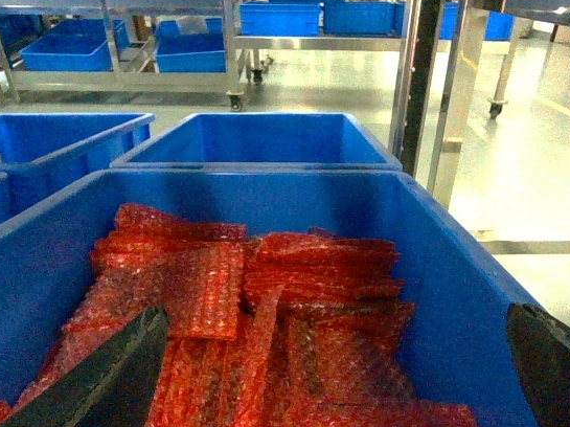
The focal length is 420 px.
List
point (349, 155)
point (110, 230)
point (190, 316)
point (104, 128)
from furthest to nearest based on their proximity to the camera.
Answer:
point (104, 128) → point (349, 155) → point (110, 230) → point (190, 316)

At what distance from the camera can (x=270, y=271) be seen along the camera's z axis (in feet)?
1.284

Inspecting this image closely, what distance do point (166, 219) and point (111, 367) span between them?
0.379 metres

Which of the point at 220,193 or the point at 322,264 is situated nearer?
the point at 322,264

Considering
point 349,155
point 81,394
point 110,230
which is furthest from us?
point 349,155

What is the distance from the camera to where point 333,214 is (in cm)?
48.9

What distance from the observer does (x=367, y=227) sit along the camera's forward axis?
0.491 metres

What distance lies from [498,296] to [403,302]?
0.153 meters

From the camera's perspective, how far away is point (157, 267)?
0.387m

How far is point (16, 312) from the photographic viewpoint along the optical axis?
0.307 meters

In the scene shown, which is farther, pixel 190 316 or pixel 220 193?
pixel 220 193

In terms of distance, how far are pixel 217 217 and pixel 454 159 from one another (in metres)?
0.473

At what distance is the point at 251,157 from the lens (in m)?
0.943

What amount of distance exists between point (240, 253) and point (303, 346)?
11.4cm

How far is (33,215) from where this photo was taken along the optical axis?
1.125 feet

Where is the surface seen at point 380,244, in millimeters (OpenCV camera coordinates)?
(94, 31, 414)

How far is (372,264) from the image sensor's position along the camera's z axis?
0.407 m

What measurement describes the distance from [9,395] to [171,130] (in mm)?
501

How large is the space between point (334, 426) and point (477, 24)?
64.9 cm

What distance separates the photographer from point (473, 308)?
25.6 centimetres

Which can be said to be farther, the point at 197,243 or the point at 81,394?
the point at 197,243

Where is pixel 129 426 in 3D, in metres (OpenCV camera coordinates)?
(-0.030, 0.042, 0.081)

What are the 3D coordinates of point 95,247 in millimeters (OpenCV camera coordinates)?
(-187, 34, 420)
